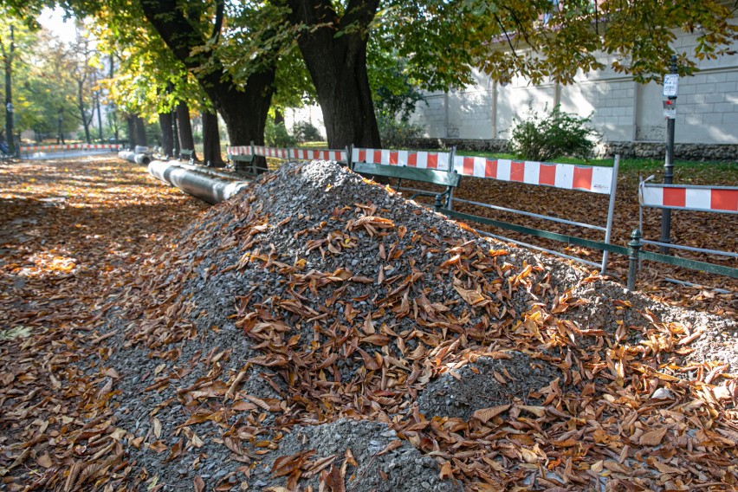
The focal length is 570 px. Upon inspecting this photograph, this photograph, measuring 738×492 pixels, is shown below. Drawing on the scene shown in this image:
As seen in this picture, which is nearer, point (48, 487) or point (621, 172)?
point (48, 487)

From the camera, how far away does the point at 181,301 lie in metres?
4.88

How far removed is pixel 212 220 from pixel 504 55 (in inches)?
298

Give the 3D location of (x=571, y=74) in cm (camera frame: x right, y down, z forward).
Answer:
(391, -333, 1106)

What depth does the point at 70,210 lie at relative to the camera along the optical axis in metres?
12.0

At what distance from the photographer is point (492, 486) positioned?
9.16 ft

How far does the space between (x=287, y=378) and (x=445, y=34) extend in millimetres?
8817

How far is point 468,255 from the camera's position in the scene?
480 cm

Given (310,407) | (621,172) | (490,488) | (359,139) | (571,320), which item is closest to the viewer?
(490,488)

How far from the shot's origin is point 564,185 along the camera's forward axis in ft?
19.2

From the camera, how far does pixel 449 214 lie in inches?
245

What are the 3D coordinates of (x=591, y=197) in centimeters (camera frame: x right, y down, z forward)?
(420, -93, 1081)

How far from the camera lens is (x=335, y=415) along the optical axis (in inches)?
138

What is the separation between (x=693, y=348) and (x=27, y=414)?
15.3ft

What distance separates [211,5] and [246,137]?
3429 millimetres

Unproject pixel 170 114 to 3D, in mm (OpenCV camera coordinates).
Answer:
(-9216, -6084, 26500)

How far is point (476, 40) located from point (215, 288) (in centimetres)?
875

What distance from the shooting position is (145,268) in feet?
21.8

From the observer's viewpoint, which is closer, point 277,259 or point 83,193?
point 277,259

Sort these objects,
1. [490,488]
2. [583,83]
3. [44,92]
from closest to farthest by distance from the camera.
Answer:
[490,488], [583,83], [44,92]

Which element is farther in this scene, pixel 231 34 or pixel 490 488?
pixel 231 34

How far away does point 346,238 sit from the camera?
486cm

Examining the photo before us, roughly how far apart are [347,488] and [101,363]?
2669 mm
